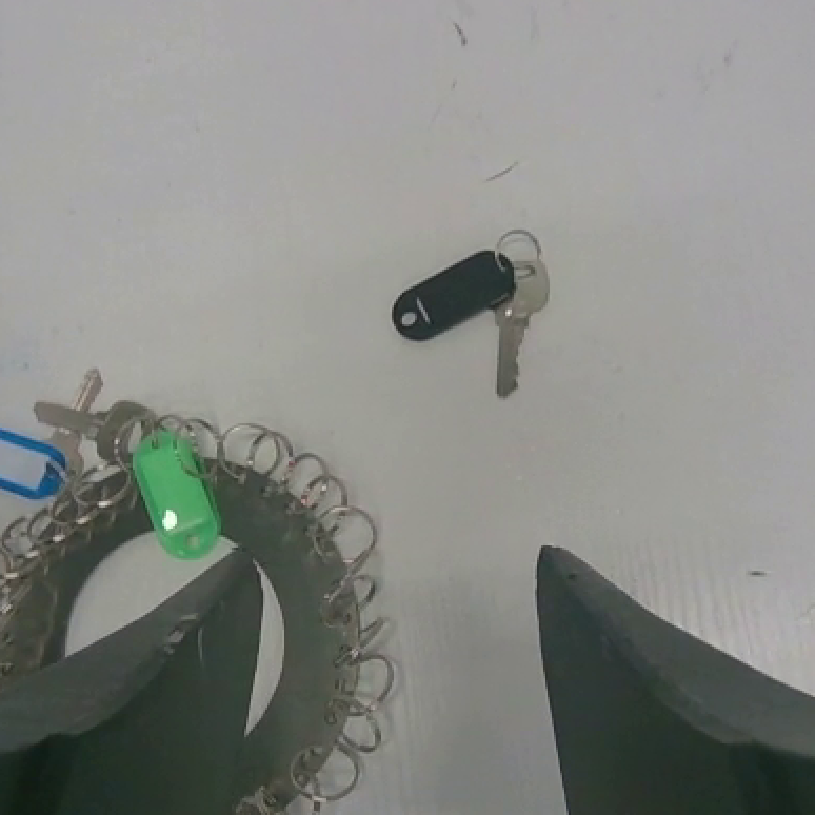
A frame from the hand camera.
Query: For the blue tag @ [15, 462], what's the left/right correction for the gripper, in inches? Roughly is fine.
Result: 6 in left, roughly.
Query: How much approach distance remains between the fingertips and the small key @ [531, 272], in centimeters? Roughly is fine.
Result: Roughly 17 cm.
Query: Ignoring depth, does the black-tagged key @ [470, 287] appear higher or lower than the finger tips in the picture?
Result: The black-tagged key @ [470, 287] is higher in the picture.
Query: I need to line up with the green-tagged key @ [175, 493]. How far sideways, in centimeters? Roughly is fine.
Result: Maybe 8 cm left.
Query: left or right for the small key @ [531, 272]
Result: Hmm, right.
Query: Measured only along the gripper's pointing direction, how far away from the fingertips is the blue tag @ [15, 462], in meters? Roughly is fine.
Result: 0.13 m forward.
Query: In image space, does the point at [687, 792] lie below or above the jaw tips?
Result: The point at [687, 792] appears below the jaw tips in the photo.
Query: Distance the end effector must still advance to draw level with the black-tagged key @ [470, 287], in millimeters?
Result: I'd say 163 mm.
